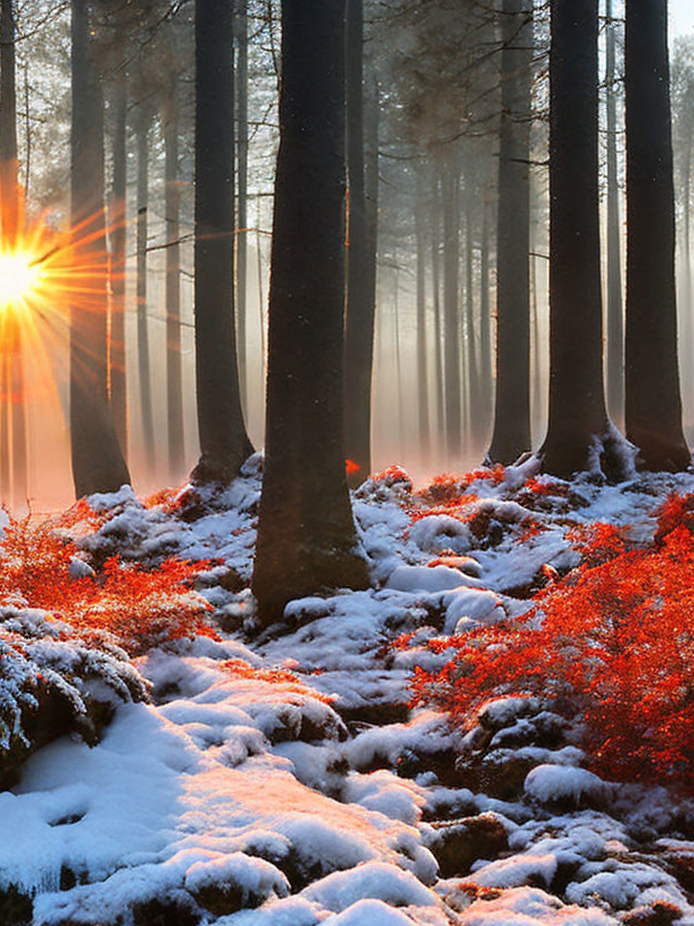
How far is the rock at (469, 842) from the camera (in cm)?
320.7
